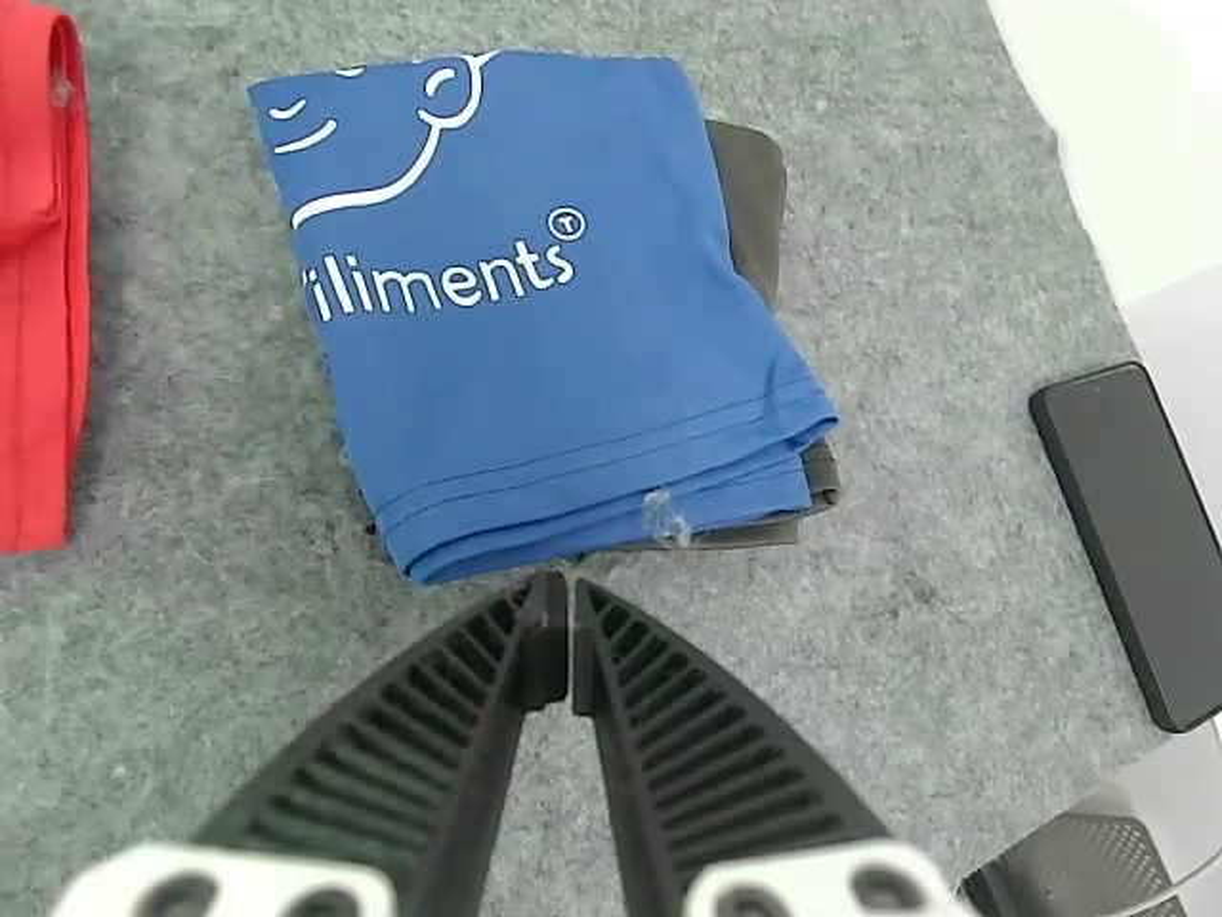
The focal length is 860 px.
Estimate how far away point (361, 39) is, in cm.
30.9
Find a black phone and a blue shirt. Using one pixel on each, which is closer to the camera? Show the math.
Black phone: at (1100, 421), depth ≈ 41.0 cm
Blue shirt: at (548, 344), depth ≈ 26.7 cm
Comparison: 26.7 < 41.0
Closer to the camera: blue shirt
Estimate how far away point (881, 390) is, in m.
0.371
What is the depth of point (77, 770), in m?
0.221
